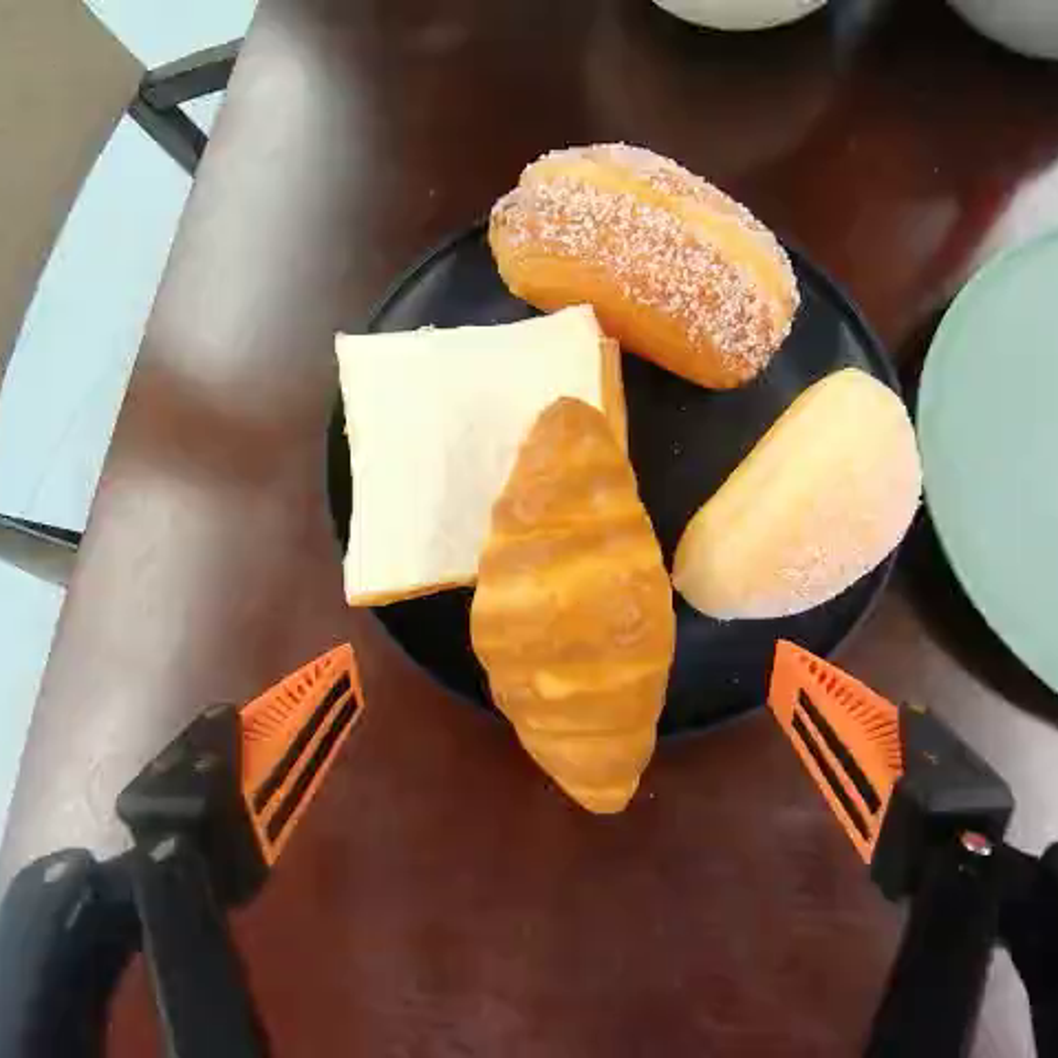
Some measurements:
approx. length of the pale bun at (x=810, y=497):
0.103 m
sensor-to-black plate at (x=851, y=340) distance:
0.246 m
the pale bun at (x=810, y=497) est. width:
0.063 m
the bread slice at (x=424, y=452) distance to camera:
0.209 m
